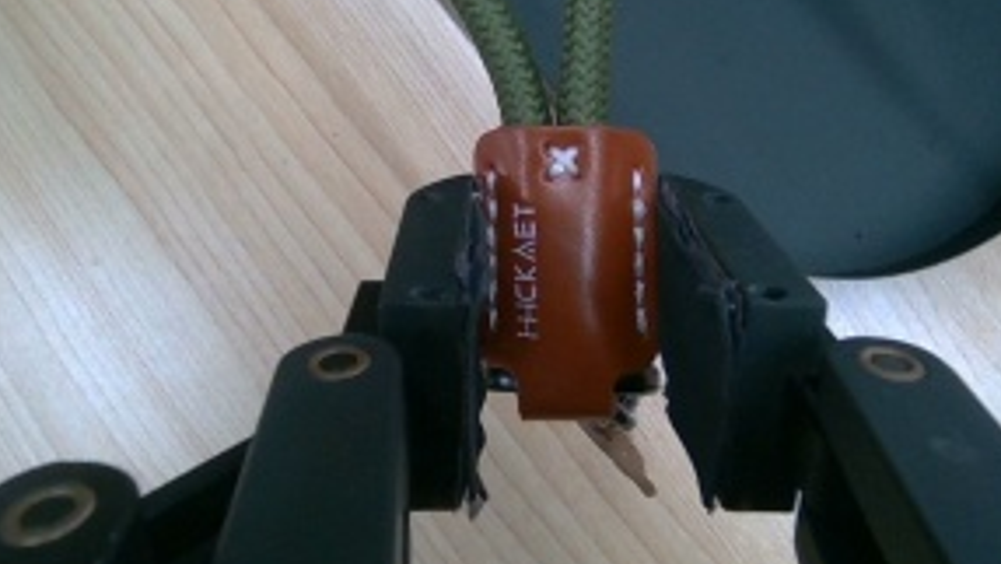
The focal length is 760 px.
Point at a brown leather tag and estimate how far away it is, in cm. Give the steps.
Pixel: (568, 176)
Endpoints: (567, 127), (567, 418)
Span in pixels = 418 - 127 = 291 px
Physical span: about 3.7 cm
Distance from the camera = focal length * physical span / span in pixels = 760 * 3.7 / 291 = 9.7 cm
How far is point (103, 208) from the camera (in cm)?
25.2
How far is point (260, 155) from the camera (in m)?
0.249
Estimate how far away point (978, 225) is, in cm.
21.8
